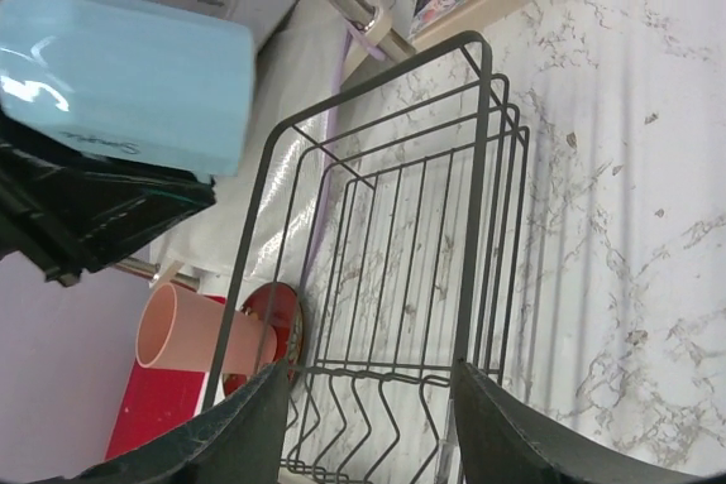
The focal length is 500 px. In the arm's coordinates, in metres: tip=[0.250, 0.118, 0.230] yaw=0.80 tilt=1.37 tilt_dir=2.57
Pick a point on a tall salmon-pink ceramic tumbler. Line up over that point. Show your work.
Tall salmon-pink ceramic tumbler: pixel (178, 331)
Spot straight below the gripper: (624, 445)
Error right in the picture ≈ -0.333 m
Error up in the picture ≈ 0.127 m
Picture right, in the arm's axes = (cos(yaw), sin(yaw)) = (cos(0.80), sin(0.80)) = (0.697, 0.717)
Picture up, in the arm's axes = (-sin(yaw), cos(yaw)) = (-0.717, 0.697)
Move = error right × picture right + error up × picture up = -0.333 × (0.697, 0.717) + 0.127 × (-0.717, 0.697) = (-0.323, -0.150) m
Goal = tip + move = (0.250, 0.118) + (-0.323, -0.150) = (-0.073, -0.032) m
Distance to move = √((-0.323)² + (-0.150)²) = 0.356 m
Lined up before moving (within 0.02 m)? 0.356 ≥ 0.02, so no
